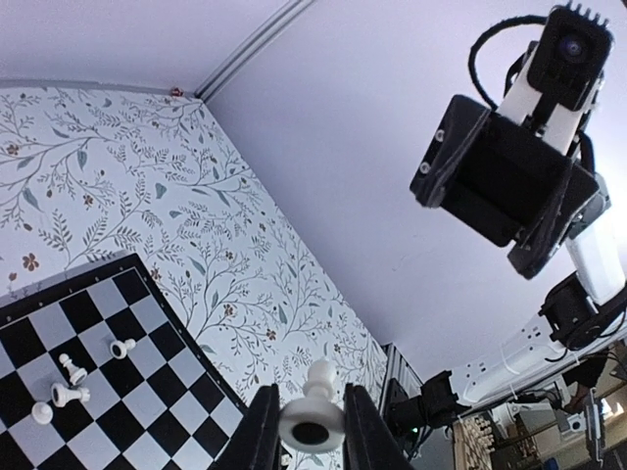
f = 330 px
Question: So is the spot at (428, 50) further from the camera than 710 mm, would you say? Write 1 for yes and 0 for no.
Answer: 0

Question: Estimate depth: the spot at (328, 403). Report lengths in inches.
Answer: 3.2 in, roughly.

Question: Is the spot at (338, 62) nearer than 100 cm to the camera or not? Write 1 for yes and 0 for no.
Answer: 1

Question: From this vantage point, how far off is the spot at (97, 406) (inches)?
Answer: That's 7.7 in.

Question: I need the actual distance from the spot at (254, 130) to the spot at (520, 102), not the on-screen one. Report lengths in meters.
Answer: Somewhere around 0.619 m.

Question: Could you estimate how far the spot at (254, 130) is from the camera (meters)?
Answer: I'd estimate 0.707 m.

